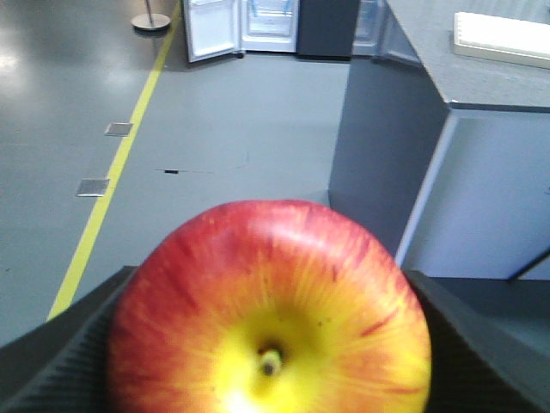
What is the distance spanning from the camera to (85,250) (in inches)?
63.45

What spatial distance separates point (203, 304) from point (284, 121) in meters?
2.258

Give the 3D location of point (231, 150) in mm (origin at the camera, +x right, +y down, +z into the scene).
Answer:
(-206, -215, 2095)

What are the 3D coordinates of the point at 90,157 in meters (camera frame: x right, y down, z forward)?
(-0.859, -0.169, 2.011)

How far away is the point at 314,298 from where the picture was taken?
3.34 inches

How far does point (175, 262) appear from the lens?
0.286 feet

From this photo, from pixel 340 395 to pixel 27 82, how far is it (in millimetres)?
2895

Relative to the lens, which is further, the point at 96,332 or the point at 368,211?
the point at 368,211

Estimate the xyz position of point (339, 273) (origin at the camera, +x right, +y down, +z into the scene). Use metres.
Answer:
(0.013, 0.016, 0.086)

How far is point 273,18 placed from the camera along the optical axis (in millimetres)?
2791

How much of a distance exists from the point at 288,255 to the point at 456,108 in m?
0.764

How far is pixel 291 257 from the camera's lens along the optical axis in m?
0.086

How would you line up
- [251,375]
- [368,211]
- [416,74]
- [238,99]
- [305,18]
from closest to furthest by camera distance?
[251,375] → [416,74] → [368,211] → [238,99] → [305,18]

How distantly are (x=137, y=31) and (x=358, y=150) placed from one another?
235.9cm

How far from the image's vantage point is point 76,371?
75 mm

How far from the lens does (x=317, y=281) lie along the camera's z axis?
0.279 feet

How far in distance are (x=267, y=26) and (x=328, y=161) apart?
1.262 m

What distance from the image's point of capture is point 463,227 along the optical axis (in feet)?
4.594

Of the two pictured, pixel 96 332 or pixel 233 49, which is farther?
pixel 233 49

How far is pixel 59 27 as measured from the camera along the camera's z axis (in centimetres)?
308.4

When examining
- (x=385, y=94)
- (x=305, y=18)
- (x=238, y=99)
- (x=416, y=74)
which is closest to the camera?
(x=416, y=74)

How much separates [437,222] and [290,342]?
1408 millimetres

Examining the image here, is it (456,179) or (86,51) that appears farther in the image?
(86,51)
